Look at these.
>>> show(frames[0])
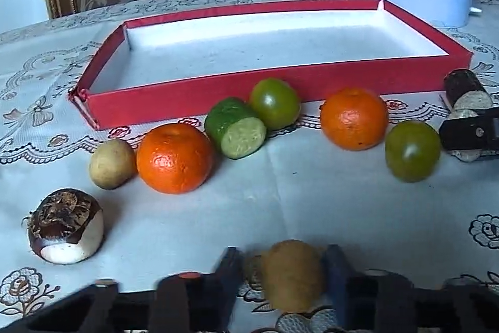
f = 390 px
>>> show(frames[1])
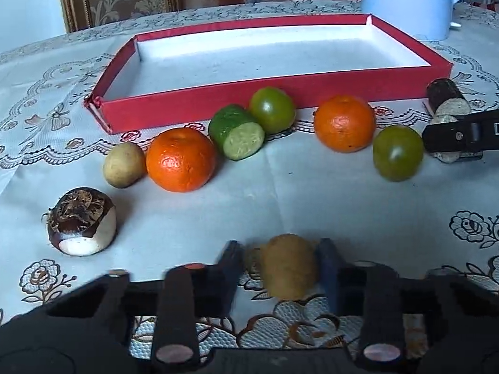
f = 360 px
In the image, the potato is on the left.
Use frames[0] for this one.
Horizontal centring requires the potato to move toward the right.
